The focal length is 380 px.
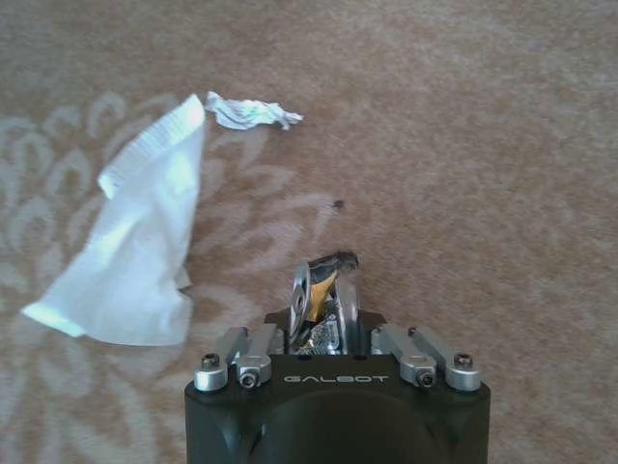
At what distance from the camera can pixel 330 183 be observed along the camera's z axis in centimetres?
30.2

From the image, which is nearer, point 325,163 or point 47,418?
point 47,418

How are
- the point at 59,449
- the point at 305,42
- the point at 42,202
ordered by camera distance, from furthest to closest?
the point at 305,42
the point at 42,202
the point at 59,449

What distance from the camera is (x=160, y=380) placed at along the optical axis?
9.29 inches

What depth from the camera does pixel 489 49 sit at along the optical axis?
36.6 centimetres

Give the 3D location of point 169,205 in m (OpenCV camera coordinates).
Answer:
(-0.090, -0.020, 0.251)

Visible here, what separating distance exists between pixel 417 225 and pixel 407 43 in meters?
0.21

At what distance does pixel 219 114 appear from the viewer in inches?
12.74

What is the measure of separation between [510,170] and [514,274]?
9.0 cm

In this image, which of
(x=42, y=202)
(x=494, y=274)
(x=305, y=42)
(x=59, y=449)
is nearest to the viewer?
(x=59, y=449)

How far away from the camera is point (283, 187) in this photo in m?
0.30

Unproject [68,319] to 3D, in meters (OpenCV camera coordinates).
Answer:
(-0.144, 0.052, 0.229)

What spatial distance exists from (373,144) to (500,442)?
0.745 feet

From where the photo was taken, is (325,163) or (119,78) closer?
(325,163)

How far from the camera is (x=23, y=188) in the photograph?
1.030 ft

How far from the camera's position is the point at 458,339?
0.24 m

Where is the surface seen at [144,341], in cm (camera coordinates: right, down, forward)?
(-10.2, 6.8, 24.0)

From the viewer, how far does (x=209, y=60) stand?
378mm

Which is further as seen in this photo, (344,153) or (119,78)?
(119,78)

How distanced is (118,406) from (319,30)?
0.38m

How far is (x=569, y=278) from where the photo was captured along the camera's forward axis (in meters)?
0.26

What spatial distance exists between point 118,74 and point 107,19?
0.10 meters

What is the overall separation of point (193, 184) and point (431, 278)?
0.17 metres
